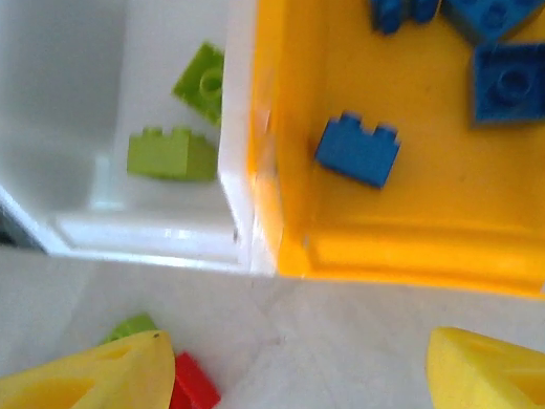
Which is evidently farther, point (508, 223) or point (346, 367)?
point (346, 367)

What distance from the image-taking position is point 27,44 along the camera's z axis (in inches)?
7.18

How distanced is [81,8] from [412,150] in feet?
0.589

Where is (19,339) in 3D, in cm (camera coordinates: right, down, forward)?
(-15.4, 8.2, 25.7)

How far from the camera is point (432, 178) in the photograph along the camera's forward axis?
0.188m

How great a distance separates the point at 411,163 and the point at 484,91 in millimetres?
43

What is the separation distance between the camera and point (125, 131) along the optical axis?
23.7 centimetres

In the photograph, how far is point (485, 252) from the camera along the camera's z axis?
143mm

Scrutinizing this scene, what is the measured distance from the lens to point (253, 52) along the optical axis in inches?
5.33

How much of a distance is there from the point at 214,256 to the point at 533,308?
0.143 m

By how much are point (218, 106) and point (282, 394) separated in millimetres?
147

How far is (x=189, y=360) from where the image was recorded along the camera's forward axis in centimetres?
21.5

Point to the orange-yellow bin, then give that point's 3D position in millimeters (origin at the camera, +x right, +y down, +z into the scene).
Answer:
(422, 246), at (55, 16, 149)

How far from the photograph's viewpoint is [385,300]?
196 millimetres

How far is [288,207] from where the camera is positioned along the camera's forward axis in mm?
150

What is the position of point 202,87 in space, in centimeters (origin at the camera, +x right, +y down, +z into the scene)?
(-3.4, -5.7, 20.2)

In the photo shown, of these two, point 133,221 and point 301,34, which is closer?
point 301,34
